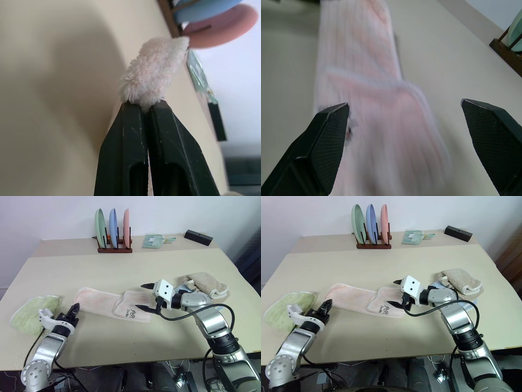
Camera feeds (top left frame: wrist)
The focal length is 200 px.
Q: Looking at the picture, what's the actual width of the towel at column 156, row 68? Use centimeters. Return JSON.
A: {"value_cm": 2.0}
